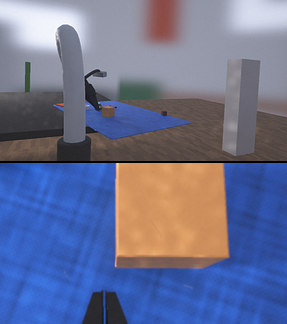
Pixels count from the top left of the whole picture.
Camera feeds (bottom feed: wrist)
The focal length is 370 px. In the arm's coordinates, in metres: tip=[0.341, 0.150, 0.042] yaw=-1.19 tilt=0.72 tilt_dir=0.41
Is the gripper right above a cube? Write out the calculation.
Cube: pixel (171, 209)
Where the gripper would land if lowered vertically: (105, 300)
Error right in the image: about 0.027 m
Error up in the image: about 0.033 m
Image right, in the arm's axes = (cos(yaw), sin(yaw)) = (cos(-1.19), sin(-1.19)) = (0.372, -0.928)
Image up, in the arm's axes = (-sin(yaw), cos(yaw)) = (0.928, 0.372)
Move = error right * image right + error up * image up = 0.027 * (0.372, -0.928) + 0.033 * (0.928, 0.372) = (0.041, -0.013) m
Target = tip + move = (0.341, 0.150) + (0.041, -0.013) = (0.382, 0.137) m
Length of the move = sqrt(0.041^2 + (-0.013)^2) = 0.043 m
Lined up (within 0.02 m)? 0.043 >= 0.02, so no
